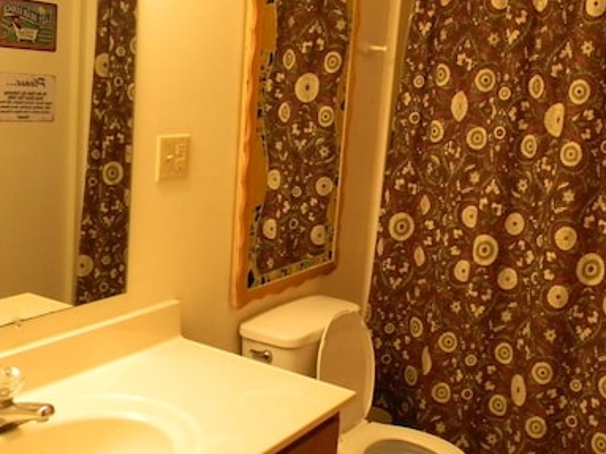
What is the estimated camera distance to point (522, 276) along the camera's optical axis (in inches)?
94.7

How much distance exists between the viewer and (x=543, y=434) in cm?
242

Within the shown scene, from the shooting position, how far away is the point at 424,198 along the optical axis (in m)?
2.54

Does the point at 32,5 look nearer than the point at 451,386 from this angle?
Yes

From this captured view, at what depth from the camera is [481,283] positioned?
2454mm

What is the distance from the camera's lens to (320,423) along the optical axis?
1505mm

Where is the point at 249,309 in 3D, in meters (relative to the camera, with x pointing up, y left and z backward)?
(-0.23, 0.15, -2.10)

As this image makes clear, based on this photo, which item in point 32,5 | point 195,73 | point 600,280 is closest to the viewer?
point 32,5

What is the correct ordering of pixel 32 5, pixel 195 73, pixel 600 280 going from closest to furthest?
pixel 32 5 → pixel 195 73 → pixel 600 280

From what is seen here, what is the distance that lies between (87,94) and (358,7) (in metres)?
1.05

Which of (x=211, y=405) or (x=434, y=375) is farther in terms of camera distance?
(x=434, y=375)

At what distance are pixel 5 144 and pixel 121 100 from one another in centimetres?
28

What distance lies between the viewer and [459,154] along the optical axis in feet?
7.99

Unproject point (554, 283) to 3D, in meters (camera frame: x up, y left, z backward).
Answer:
(-0.18, -0.80, -2.31)

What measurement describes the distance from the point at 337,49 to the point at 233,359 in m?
1.02

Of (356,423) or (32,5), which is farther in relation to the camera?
(356,423)

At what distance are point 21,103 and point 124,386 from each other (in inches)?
23.0

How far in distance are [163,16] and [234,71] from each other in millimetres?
268

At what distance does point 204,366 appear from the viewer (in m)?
1.68

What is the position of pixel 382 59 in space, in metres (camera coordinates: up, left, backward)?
(0.58, -0.28, -2.59)

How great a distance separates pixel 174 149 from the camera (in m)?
1.75

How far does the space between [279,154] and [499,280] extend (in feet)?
2.92

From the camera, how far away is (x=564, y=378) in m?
2.38
